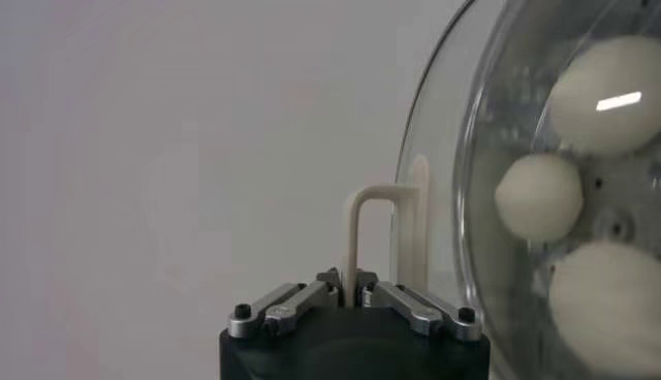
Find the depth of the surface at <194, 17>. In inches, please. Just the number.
20.2

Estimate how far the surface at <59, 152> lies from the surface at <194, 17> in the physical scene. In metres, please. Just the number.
0.301

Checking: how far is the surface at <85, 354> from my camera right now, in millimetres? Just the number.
527

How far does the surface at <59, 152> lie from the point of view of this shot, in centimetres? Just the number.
53.1

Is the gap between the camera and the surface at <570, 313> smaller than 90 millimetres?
no

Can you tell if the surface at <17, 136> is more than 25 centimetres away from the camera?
yes

